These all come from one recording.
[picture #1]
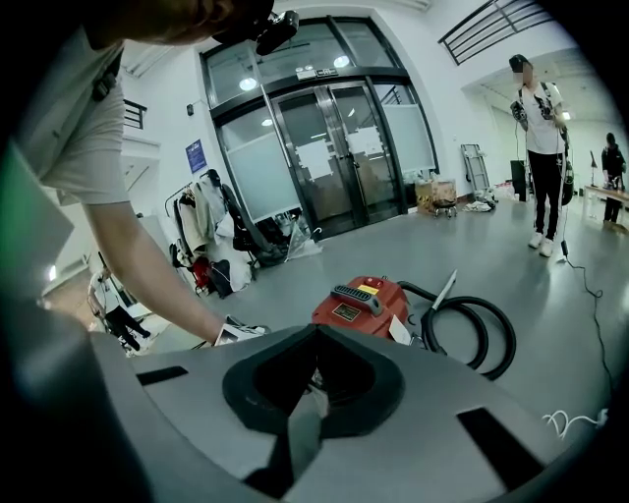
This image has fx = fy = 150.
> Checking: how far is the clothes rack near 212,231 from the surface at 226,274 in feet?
1.8 ft
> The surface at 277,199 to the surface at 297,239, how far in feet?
2.4 ft
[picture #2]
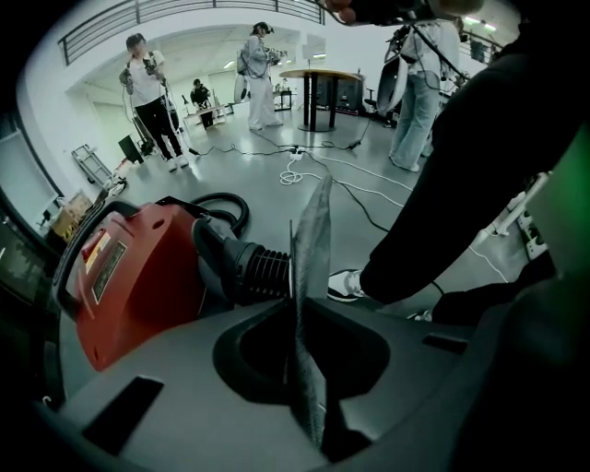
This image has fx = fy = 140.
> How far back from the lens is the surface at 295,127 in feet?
5.9 ft
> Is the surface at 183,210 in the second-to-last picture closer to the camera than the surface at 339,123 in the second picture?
Yes
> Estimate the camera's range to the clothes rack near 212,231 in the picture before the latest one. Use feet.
5.2 ft
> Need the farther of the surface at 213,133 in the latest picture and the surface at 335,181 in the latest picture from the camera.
The surface at 213,133 in the latest picture
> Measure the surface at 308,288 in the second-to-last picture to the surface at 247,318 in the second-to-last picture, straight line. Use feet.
2.0 ft
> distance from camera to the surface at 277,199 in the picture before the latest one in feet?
7.3 ft
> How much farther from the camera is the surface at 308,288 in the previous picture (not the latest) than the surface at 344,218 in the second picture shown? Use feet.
2.0 ft
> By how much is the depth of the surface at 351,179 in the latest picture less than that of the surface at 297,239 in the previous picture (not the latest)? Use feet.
3.8 ft
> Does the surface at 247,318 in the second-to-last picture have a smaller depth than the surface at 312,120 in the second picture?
Yes
